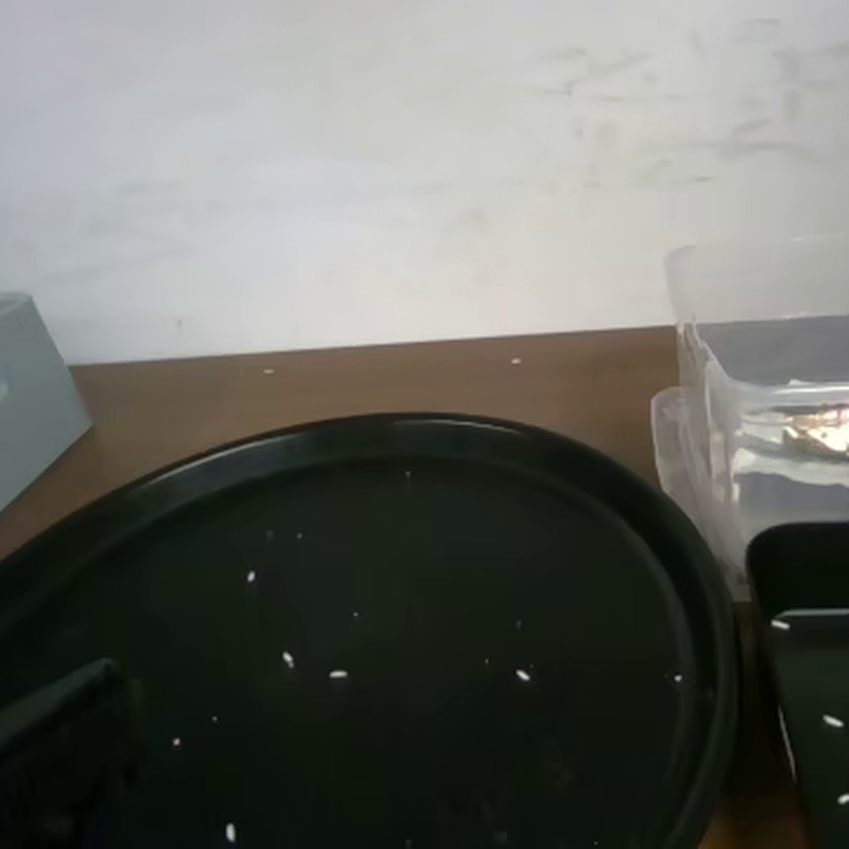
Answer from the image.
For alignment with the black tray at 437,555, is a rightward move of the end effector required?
No.
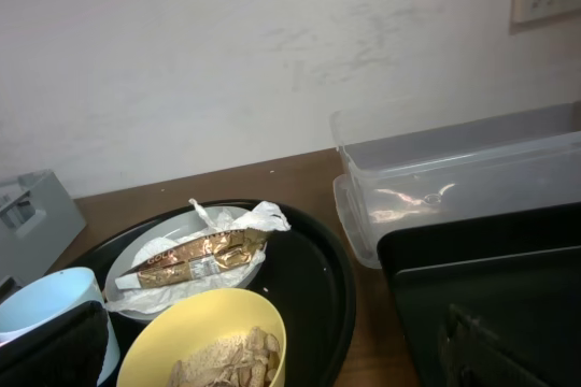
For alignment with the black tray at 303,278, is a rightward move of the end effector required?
Yes.
